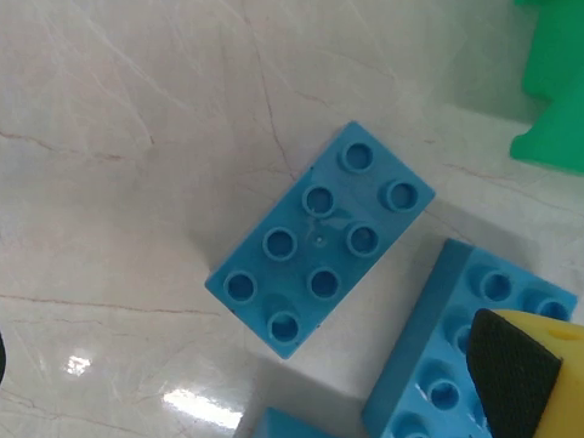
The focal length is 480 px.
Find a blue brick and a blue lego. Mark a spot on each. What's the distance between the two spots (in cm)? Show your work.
Blue brick: at (279, 428), depth ≈ 13.8 cm
Blue lego: at (357, 198), depth ≈ 13.2 cm
Gap in the image plane ≈ 7.1 cm
Depth gap = 13.8 - 13.2 = 0.6 cm
Distance = √(gap in the image plane² + depth gap²) = √(7.1² + 0.6²) = 7.1 cm
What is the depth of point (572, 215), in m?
0.148
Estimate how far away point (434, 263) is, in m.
0.150
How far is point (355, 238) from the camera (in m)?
0.132
